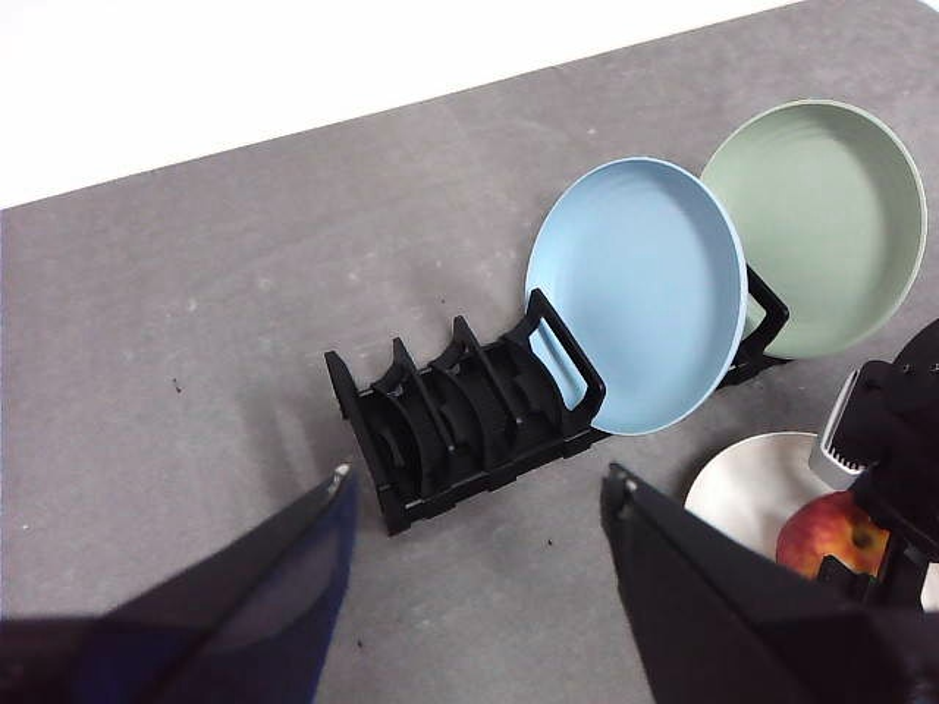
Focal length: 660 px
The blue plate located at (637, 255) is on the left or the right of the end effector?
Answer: Right for the blue plate located at (637, 255).
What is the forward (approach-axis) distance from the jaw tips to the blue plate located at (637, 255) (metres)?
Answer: Roughly 0.387 metres.
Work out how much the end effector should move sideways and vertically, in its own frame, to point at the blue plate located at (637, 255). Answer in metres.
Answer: Shift 0.119 metres right and 0.036 metres down.
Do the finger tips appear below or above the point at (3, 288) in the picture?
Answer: In the picture, the finger tips are below the point at (3, 288).
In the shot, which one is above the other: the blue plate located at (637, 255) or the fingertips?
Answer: In the shot, the blue plate located at (637, 255) is above the fingertips.
